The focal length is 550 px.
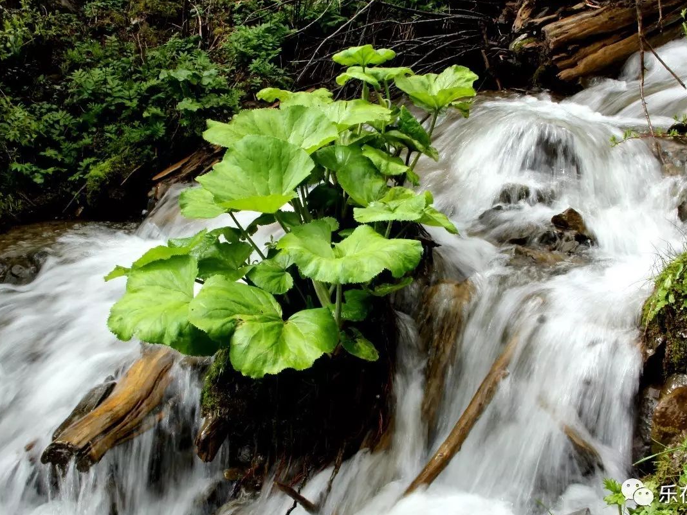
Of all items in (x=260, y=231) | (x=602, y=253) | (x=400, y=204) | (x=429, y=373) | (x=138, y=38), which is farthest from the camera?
(x=138, y=38)

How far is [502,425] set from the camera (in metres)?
2.52

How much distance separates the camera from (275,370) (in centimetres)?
186

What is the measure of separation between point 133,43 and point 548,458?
6.29 meters

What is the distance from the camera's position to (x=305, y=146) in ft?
7.73

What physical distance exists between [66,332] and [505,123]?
3.70 meters

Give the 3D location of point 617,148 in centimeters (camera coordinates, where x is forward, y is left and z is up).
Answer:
(415, -210, 84)

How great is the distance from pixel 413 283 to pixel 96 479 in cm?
184

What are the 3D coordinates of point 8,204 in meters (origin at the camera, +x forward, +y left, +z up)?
(5.33, 3.22, 0.51)

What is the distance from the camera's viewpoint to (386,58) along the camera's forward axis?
2.95 meters

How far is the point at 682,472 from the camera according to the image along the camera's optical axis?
194cm

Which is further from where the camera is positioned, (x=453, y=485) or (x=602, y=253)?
(x=602, y=253)

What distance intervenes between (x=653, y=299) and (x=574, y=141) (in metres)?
2.22

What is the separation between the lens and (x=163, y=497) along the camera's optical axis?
8.86 feet

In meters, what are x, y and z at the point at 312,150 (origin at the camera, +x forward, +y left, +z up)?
(2.31, 0.13, 0.45)

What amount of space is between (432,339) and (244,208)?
1.35 metres

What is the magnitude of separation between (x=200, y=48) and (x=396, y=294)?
487 cm

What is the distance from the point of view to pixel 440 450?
2499 millimetres

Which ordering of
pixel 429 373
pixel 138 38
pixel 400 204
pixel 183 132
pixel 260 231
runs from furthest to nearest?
pixel 138 38, pixel 183 132, pixel 260 231, pixel 429 373, pixel 400 204

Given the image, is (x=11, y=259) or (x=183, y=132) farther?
(x=183, y=132)

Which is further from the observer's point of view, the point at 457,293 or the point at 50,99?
the point at 50,99

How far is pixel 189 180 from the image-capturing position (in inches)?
210

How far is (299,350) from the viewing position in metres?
1.92
